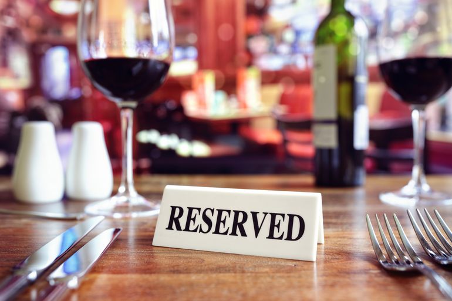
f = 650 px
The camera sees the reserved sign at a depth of 47.4 centimetres.
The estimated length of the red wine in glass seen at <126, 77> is 7.6 centimetres.
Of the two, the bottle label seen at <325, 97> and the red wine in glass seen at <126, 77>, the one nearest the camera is the red wine in glass.
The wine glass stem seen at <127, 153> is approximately 0.9 centimetres in width.
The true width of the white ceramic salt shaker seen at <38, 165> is 4.7 centimetres.
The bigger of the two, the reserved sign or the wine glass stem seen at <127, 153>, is the reserved sign.
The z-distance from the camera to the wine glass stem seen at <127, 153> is 61.1 centimetres.
